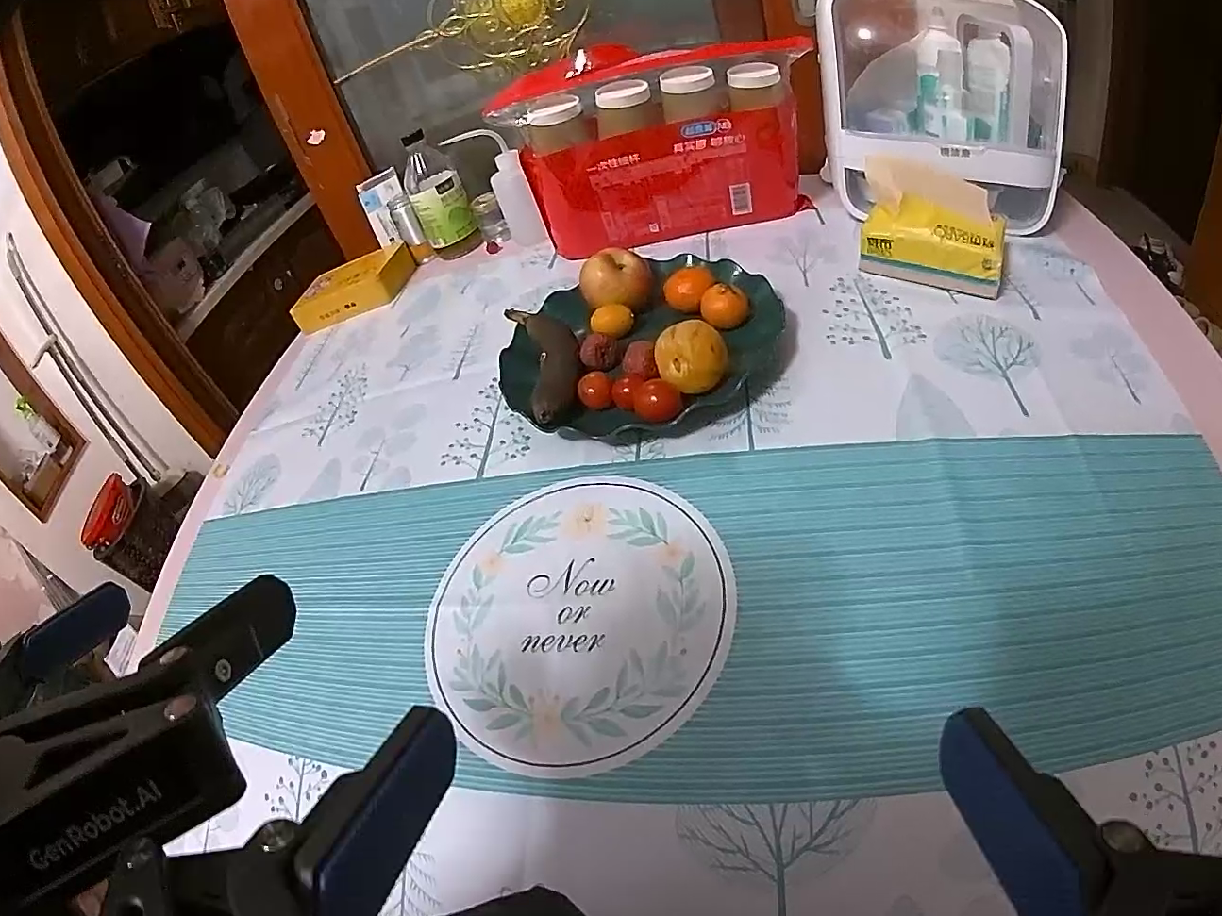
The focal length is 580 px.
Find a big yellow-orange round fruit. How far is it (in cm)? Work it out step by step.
Pixel: (687, 351)
Edges: (658, 366), (725, 348)
Size in pixels = √((725 − 658)² + (366 − 348)²) = 69 px
Physical size ≈ 5.0 cm
Depth = focal length × physical size ÷ size in pixels = 580 × 5.0 ÷ 69 = 42.0 cm
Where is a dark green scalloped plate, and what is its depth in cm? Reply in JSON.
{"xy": [755, 342], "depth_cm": 43.7}
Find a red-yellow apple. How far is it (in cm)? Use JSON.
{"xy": [613, 274], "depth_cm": 45.7}
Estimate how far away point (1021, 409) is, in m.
0.37
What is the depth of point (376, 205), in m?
0.65
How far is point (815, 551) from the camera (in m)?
0.34
